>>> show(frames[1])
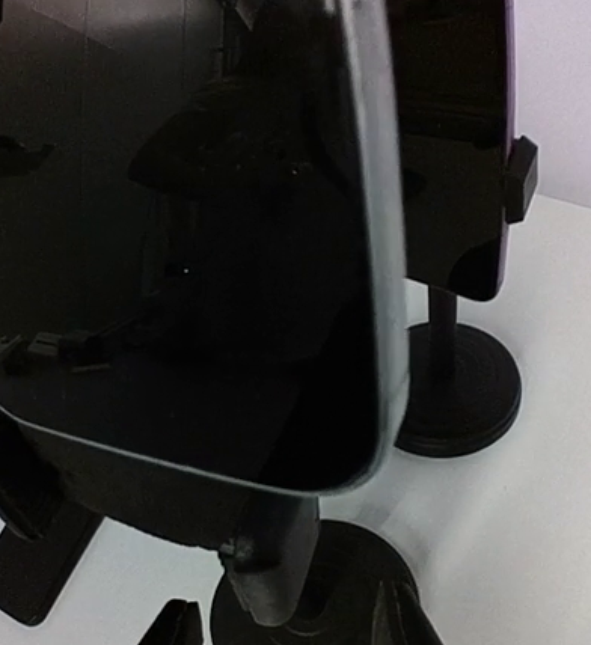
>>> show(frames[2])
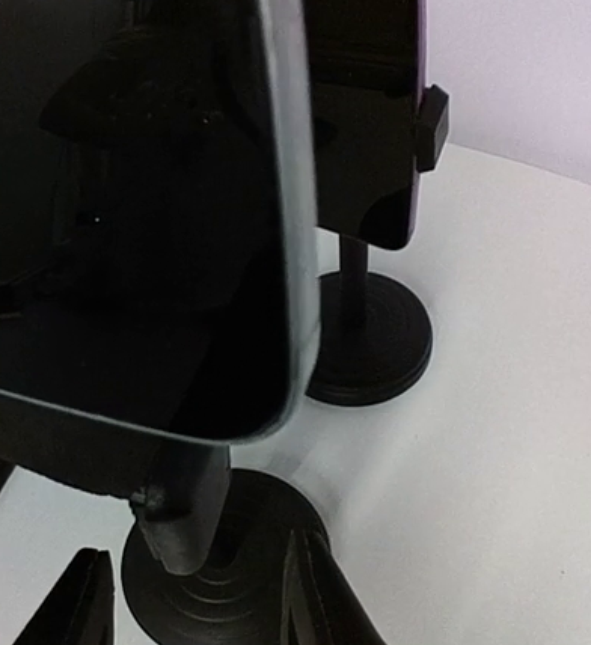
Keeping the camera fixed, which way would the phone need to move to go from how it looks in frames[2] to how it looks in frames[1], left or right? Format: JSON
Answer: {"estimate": "right"}
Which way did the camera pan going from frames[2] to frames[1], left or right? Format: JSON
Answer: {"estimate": "left"}
